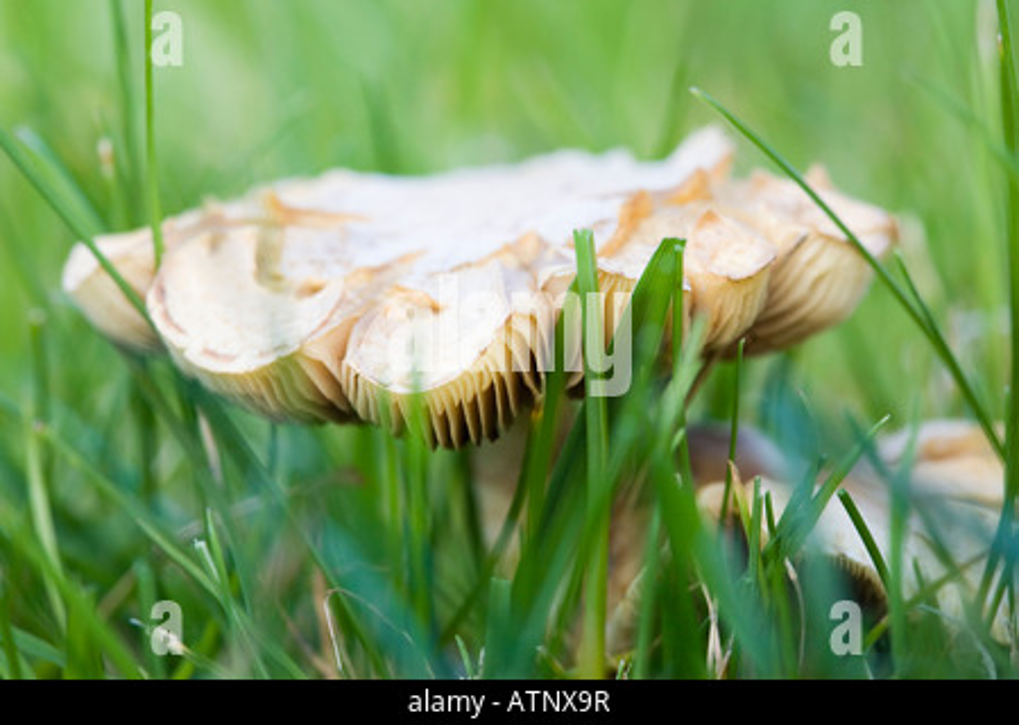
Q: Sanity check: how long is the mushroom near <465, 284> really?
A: About 60 mm
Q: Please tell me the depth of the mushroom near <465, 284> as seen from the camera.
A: About 120 mm
